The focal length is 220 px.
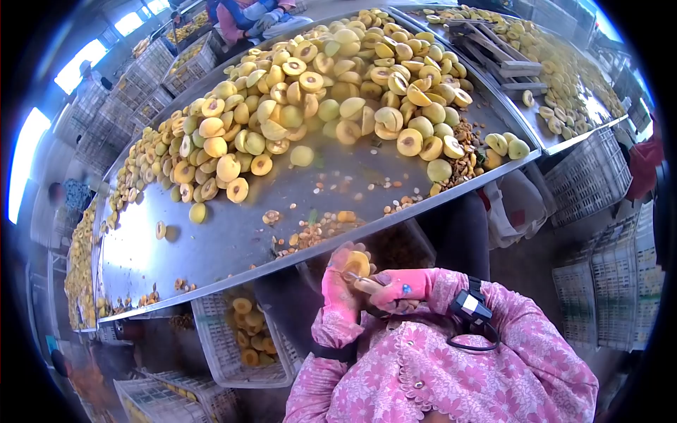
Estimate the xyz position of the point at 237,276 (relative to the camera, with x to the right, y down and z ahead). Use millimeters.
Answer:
(-237, 137, 443)

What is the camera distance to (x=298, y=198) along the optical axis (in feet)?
1.73

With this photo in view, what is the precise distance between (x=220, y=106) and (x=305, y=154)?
295 millimetres

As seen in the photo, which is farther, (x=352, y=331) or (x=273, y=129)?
(x=273, y=129)

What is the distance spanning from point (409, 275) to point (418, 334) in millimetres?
98

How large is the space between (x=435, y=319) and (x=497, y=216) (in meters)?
0.40

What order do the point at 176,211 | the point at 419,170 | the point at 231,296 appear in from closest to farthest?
the point at 419,170 < the point at 176,211 < the point at 231,296

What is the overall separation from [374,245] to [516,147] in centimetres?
50.3

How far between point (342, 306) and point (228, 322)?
66.0cm

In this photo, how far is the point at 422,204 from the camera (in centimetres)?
41.8

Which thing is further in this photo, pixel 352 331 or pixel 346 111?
pixel 346 111

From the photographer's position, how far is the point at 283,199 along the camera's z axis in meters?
0.54

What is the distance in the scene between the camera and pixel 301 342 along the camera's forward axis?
0.43 metres

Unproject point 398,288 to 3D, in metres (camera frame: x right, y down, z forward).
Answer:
(0.089, 0.111, 0.317)

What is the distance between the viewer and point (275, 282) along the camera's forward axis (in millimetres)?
501

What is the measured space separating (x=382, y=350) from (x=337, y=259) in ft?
0.55

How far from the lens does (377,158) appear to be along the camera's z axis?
1.716 ft

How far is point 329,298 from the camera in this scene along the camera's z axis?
33.8cm

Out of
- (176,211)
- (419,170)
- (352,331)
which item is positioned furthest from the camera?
(176,211)

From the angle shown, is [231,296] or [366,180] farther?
[231,296]

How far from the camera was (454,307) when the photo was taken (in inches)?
10.63

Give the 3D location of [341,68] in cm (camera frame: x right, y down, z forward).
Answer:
(0.2, -44.3, 53.4)

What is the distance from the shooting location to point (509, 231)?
0.48m
